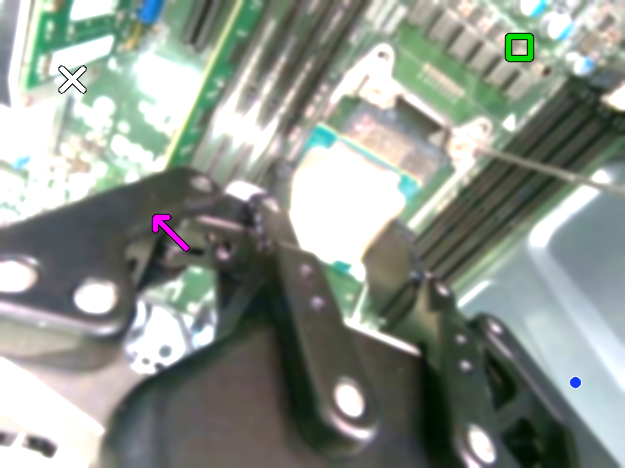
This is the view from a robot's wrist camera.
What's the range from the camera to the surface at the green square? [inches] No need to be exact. The camera is 6in from the surface at the green square.
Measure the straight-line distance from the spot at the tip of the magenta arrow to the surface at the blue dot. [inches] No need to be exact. Straight line: 7in.
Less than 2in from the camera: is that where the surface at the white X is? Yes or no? no
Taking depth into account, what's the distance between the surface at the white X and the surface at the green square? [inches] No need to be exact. About 7in apart.
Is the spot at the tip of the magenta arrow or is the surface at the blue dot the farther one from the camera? The surface at the blue dot is the more distant one.
